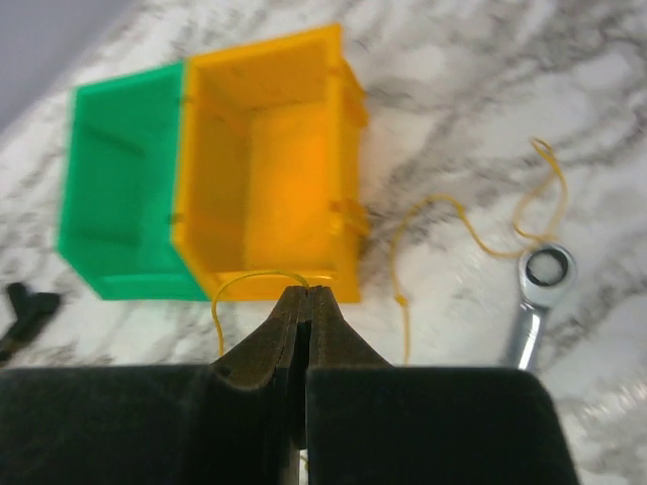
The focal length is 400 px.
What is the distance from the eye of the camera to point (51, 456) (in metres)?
0.030

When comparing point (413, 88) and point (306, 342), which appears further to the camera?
point (413, 88)

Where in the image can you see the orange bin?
(273, 173)

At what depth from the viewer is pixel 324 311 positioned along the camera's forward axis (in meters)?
0.114

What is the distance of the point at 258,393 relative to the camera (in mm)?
42

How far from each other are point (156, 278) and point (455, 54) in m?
0.292

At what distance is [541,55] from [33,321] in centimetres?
51.6

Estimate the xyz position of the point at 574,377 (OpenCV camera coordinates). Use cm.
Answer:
(15.4, 8.3, 24.4)

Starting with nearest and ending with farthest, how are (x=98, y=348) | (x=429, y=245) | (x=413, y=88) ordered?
(x=429, y=245)
(x=413, y=88)
(x=98, y=348)

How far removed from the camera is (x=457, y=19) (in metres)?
0.306

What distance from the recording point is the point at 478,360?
0.265 m

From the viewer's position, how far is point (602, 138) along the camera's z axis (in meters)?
0.258

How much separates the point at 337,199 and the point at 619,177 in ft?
0.600

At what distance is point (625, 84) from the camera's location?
258 mm

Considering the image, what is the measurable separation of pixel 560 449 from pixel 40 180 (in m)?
0.563

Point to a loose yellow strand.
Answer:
(259, 273)

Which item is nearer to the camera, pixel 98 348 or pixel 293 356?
pixel 293 356

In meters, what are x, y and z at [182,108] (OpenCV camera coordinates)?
(-0.104, -0.099, 0.286)

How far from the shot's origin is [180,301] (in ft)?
1.182
